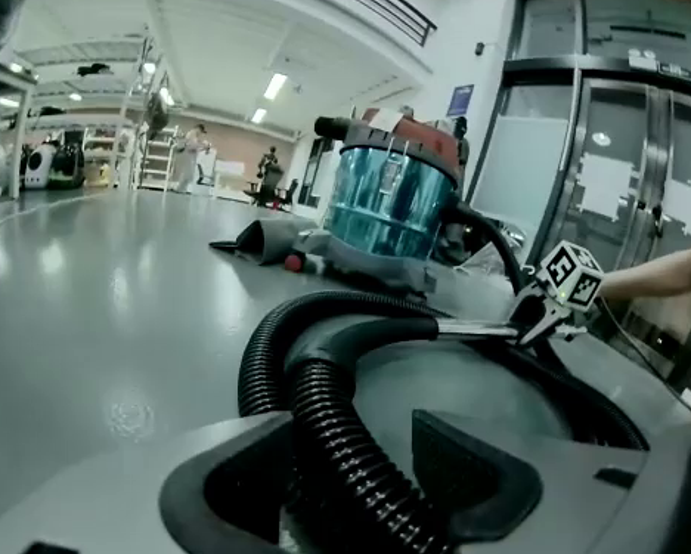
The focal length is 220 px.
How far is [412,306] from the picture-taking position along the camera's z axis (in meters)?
0.419

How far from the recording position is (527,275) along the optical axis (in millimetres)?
1591

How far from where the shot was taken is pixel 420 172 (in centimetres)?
45.0

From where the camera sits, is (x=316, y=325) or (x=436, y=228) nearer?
(x=316, y=325)

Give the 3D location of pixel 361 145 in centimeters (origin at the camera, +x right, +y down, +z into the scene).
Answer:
(3.2, -29.4, 47.0)

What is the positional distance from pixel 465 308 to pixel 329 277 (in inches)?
17.67

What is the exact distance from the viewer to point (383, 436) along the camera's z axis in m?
0.165

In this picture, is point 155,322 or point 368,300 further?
point 368,300

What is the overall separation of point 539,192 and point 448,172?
2276mm

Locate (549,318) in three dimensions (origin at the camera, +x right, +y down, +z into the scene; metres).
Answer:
(0.343, 0.060, 0.290)

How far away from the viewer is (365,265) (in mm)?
489

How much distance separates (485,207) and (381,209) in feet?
8.225

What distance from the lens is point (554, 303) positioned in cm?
28.6

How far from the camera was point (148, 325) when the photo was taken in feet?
0.694

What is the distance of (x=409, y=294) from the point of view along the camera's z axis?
490 mm

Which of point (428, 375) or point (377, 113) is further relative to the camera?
point (377, 113)

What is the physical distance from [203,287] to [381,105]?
465.3cm
